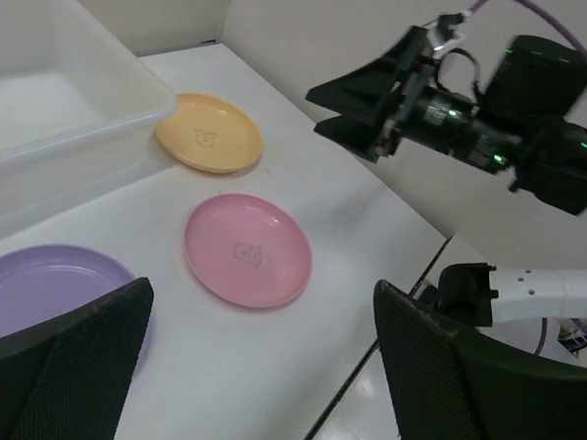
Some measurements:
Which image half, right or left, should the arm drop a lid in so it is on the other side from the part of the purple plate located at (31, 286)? Right
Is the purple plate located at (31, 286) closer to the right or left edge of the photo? Left
